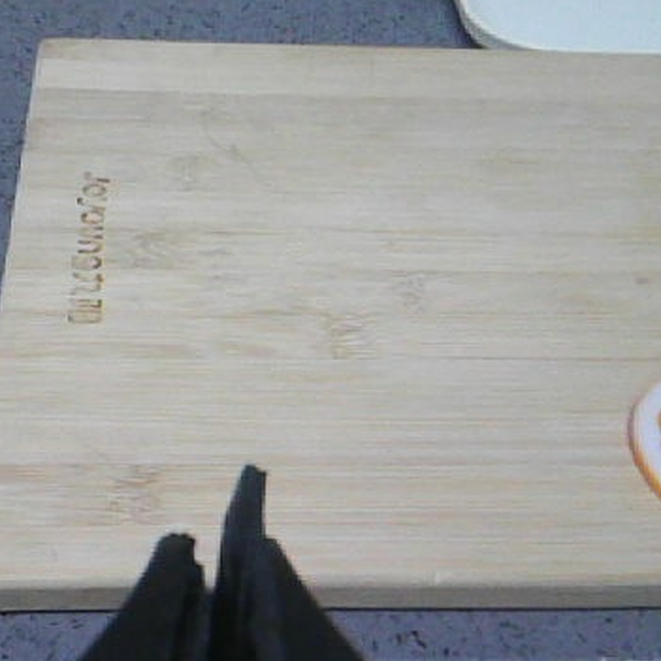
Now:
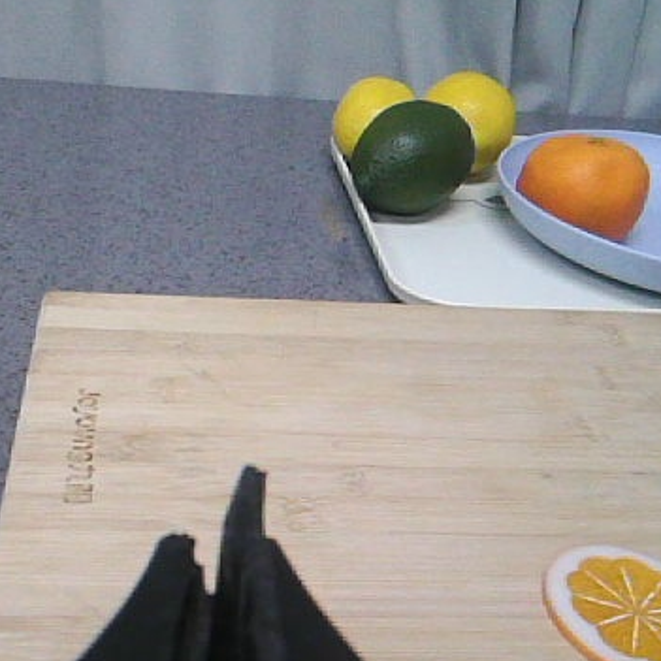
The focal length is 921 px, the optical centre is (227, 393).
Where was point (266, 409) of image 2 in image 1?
[307, 197]
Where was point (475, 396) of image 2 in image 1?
[561, 175]
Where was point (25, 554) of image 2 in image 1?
[24, 387]
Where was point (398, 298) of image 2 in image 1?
[474, 40]
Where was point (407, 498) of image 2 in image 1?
[473, 312]
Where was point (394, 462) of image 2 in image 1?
[459, 265]
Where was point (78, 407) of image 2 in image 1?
[83, 197]
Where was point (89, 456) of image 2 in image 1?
[97, 262]
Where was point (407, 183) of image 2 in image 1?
out of view
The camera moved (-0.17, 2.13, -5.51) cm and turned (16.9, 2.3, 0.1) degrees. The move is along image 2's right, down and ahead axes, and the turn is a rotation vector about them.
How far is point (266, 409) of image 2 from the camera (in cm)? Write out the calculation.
In image 1: (307, 197)
Lens distortion: small
With the camera's turn undone = (307, 197) rotated by (-16.9, -2.3, -0.1) degrees = (268, 472)
Shift in y = 472 - 409 = 63 px
Pixels from centre = 472 - 393 = 79 px
Depth = (focal length × move down - pixels from centre × move ahead) / shift = (921 × 2.13 - 79 × (-5.51)) / 63 = (1961.73 - (-435.29)) / 63 = 2397.02 / 63 = 38.0 cm
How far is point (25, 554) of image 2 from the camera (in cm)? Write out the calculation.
In image 1: (24, 387)
Lens distortion: small
With the camera's turn undone = (24, 387) rotated by (-16.9, -2.3, -0.1) degrees = (-25, 668)
Shift in y = 668 - 554 = 114 px
Pixels from centre = 668 - 393 = 275 px
Depth = (focal length × move down - pixels from centre × move ahead) / shift = (921 × 2.13 - 275 × (-5.51)) / 114 = (1961.73 - (-1515.25)) / 114 = 3476.98 / 114 = 30.5 cm
